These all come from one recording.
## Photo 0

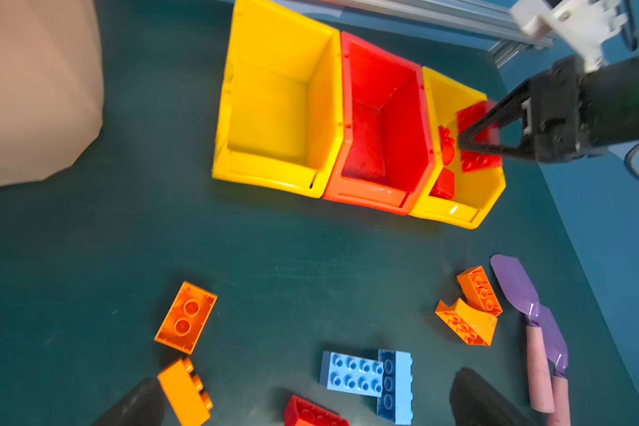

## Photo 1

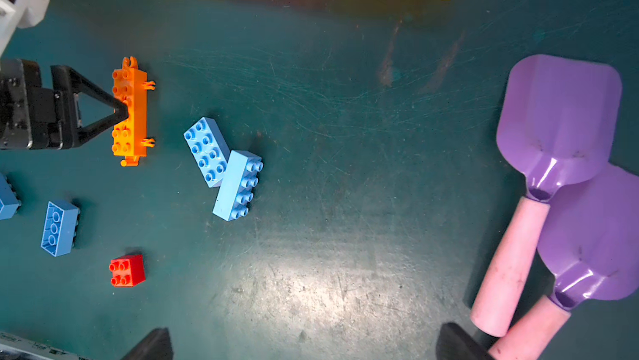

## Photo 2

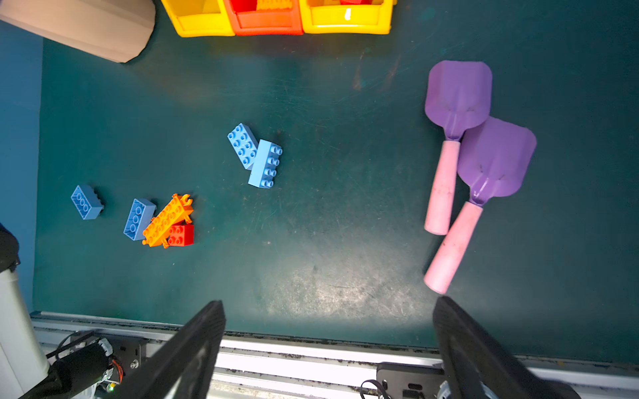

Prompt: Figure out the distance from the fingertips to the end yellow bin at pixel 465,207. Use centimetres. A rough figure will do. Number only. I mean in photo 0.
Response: 37

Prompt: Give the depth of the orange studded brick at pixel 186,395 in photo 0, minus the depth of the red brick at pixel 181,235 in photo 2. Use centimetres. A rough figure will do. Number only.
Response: -15

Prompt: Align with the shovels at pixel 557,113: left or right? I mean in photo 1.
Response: right

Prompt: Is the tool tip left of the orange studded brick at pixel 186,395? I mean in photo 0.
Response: no

